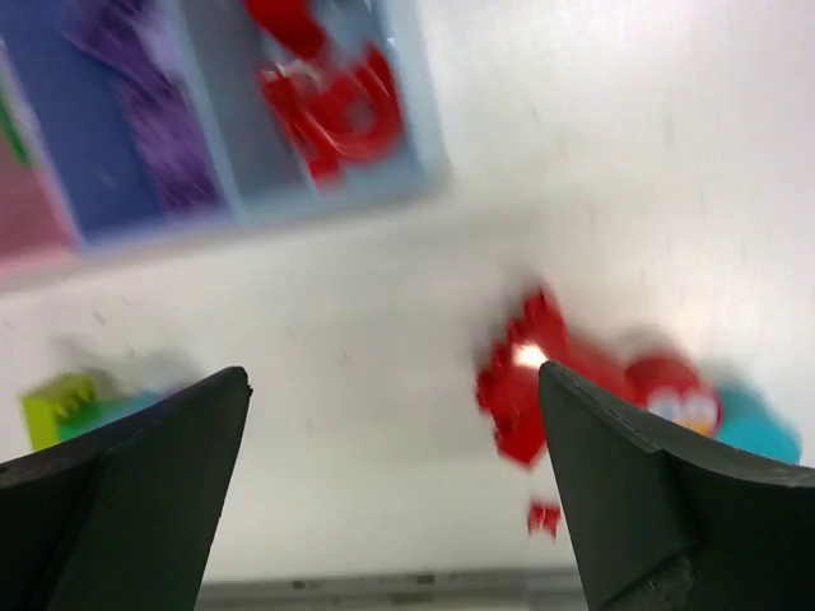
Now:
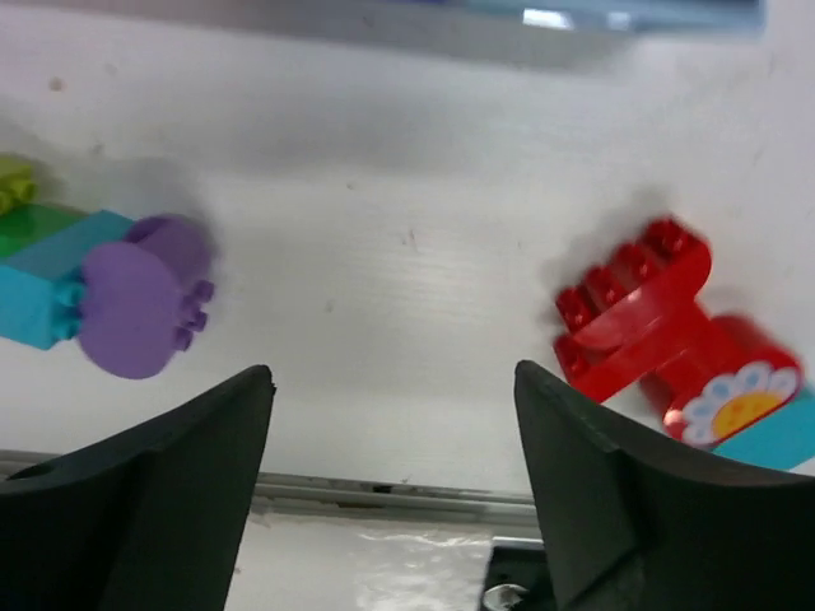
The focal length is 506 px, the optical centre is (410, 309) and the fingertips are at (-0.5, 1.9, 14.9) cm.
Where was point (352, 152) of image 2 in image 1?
[283, 308]
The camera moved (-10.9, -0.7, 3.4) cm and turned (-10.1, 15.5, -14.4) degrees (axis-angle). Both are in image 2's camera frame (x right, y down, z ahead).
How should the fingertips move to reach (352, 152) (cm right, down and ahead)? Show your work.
Match in image 1: (283, 308)
Lens distortion: small
With the camera's turn undone = (283, 308) rotated by (10.1, -15.5, 14.4) degrees = (136, 158)
Shift in x = 136 - 352 = -216 px
Pixels from centre = 136 - 410 = -274 px
Depth = (focal length · move right - pixels from centre · move ahead) / shift = (506 · (-10.9) - (-274) · 3.4) / (-216) = (-5515.4 - (-931.6)) / (-216) = -4583.8 / (-216) = 21.2 cm
Right of the camera = (x - centre x) · depth / focal length = (352 - 410) · 21.2 / 506 = -2.4 cm
Down from the camera = (y - centre y) · depth / focal length = (152 - 309) · 21.2 / 506 = -6.6 cm
From the fingertips = (right, down, depth) - fingertips = (-2.4, -6.6, 21.2) - (-0.5, 1.9, 14.9) = (-1.9, -8.5, 6.3) cm
Between the fingers? no
